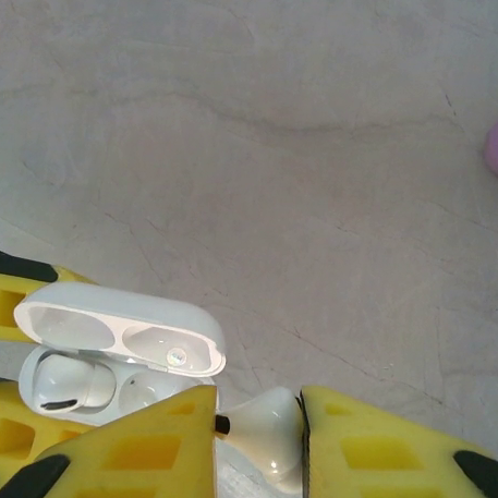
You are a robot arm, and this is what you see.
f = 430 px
Give the 3D coordinates of the white earbud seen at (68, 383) relative to the camera origin, in mm, with the axis convention x forward, y left, z up.
(118, 51, -38)
